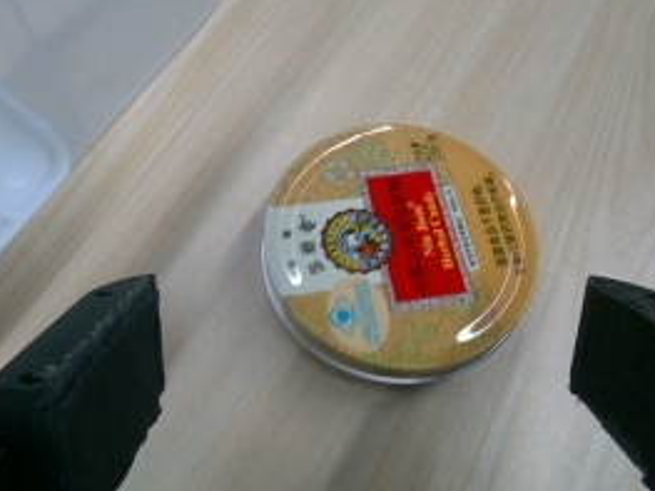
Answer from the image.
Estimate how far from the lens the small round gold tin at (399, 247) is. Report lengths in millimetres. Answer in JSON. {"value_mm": 136}
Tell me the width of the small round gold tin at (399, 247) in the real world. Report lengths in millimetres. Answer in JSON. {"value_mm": 70}
